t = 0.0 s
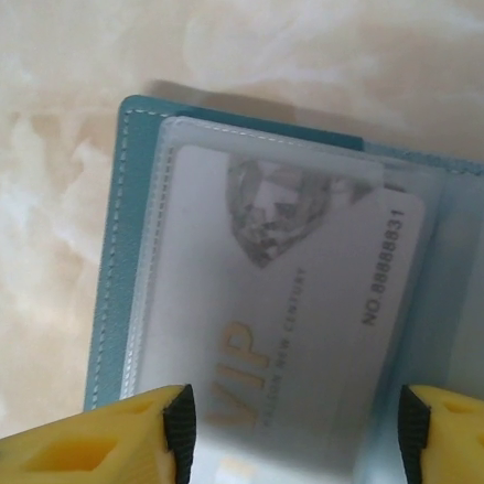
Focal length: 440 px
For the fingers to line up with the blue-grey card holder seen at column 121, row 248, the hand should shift 45 millimetres to the left.
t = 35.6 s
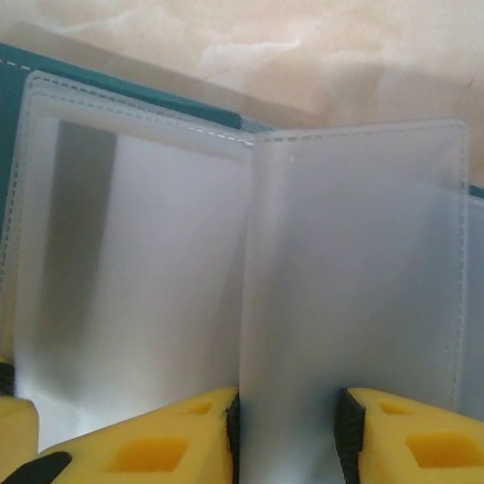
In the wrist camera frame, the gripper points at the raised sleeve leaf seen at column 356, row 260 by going up.
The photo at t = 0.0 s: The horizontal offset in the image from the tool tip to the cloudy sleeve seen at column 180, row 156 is 27 millimetres to the left.
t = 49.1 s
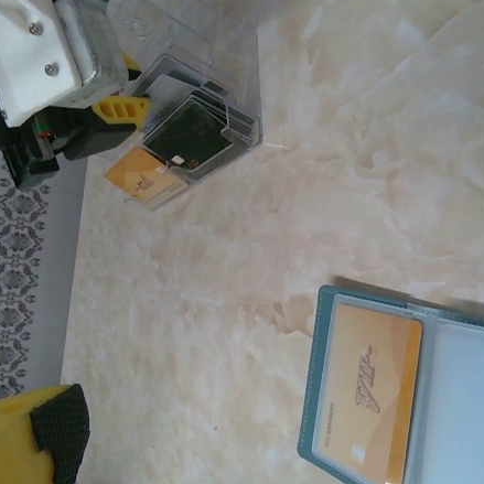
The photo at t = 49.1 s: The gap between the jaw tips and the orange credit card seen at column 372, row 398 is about 145 millimetres.
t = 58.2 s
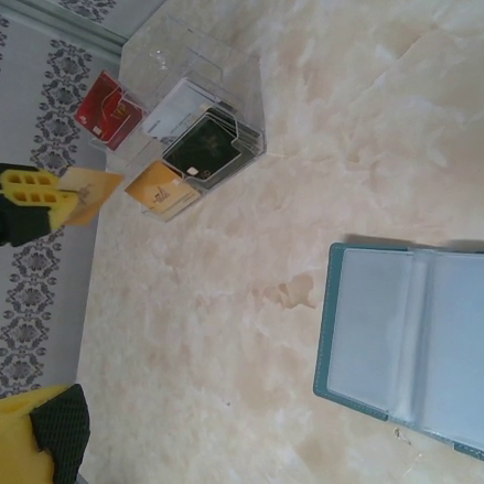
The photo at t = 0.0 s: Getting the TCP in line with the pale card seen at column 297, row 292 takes 0 millimetres to the left and 22 millimetres up.
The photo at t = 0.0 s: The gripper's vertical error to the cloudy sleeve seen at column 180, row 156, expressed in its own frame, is 47 millimetres up.
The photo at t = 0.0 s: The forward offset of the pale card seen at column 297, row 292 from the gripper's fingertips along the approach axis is 12 millimetres.
